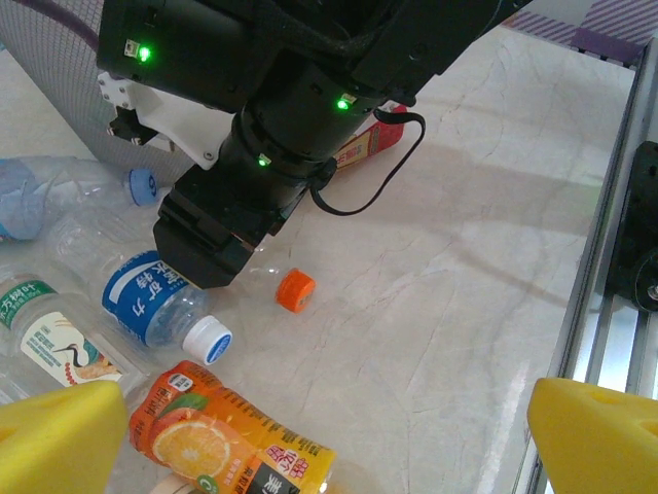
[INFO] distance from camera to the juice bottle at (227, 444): 23.9 cm
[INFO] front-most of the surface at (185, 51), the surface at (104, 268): the surface at (185, 51)
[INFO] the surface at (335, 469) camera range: 28.5 cm
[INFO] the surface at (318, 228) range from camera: 38.3 cm
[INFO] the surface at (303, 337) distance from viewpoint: 33.2 cm
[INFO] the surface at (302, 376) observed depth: 31.7 cm
